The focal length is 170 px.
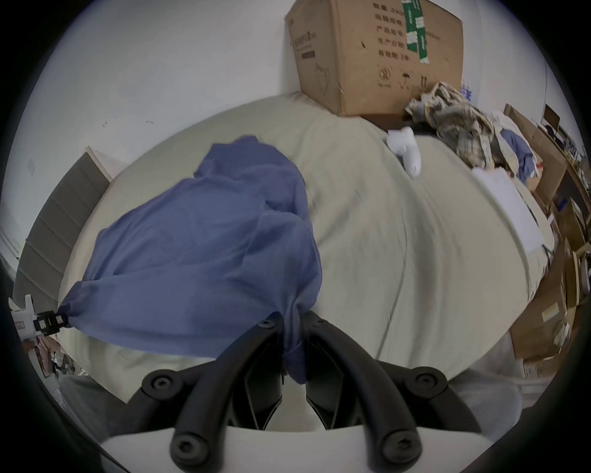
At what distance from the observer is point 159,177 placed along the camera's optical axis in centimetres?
41.8

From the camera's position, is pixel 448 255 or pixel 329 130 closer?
pixel 448 255

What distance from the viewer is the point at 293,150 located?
330 millimetres

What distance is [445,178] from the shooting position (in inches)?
9.02

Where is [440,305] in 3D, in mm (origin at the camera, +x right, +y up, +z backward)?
(154, -72, -136)

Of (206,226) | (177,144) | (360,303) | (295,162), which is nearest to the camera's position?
(360,303)

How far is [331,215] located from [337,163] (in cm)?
12.1

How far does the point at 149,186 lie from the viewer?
40.0cm

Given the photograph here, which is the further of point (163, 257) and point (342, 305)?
point (163, 257)

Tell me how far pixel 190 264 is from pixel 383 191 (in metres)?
0.295

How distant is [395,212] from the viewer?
0.209 metres

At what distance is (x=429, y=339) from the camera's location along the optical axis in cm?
12.0

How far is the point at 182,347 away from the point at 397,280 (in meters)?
0.255

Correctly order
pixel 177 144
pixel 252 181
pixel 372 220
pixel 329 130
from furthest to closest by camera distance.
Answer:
pixel 177 144
pixel 329 130
pixel 252 181
pixel 372 220

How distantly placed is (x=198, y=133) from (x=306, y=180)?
651 mm

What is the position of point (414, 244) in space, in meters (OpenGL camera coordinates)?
(0.143, -0.010, -0.180)

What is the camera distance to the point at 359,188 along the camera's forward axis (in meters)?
0.242

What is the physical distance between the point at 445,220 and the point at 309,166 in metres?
0.236

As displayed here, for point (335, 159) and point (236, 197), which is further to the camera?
point (335, 159)

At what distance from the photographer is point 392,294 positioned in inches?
6.19

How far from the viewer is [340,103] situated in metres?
0.404

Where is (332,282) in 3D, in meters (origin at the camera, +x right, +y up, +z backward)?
(0.038, -0.048, -0.176)

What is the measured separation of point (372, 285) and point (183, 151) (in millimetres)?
689
